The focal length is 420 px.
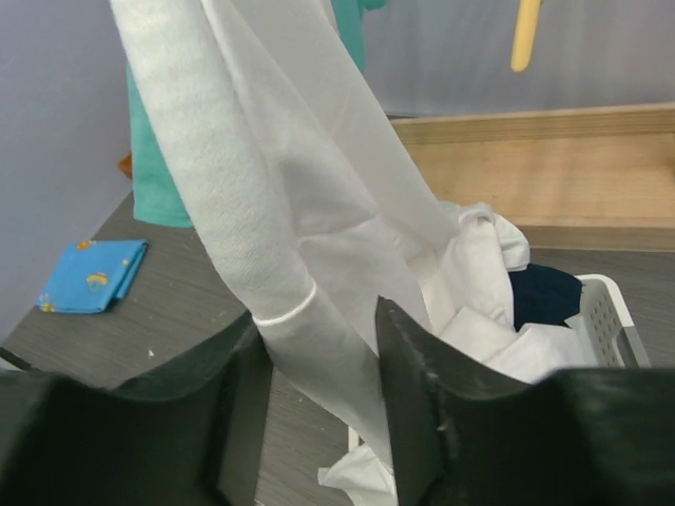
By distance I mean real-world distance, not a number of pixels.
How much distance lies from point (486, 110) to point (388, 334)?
769 millimetres

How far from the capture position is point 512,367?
1.055 feet

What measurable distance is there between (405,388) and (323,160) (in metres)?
0.083

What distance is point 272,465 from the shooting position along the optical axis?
0.514 metres

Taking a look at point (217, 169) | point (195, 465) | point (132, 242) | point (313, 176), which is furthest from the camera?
point (132, 242)

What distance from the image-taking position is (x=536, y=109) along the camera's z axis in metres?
0.724

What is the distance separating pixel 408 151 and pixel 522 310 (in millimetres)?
424

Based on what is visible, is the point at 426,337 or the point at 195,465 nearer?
the point at 195,465

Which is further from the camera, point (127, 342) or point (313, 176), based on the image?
point (127, 342)

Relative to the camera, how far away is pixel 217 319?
660mm

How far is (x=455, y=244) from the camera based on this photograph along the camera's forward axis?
0.404m

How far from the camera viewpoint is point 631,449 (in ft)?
0.098

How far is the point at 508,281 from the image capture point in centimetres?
41.7

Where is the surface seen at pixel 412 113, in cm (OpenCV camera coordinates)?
(16.6, -29.6, 84.5)

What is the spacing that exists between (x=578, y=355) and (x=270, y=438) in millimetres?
373

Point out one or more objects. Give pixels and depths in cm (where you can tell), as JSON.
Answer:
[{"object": "white basket", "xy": [606, 316], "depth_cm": 45.3}, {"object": "shirt", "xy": [285, 210]}]

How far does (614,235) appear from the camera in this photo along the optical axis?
0.534 m

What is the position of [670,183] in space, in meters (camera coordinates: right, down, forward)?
(0.482, -0.105, 0.584)
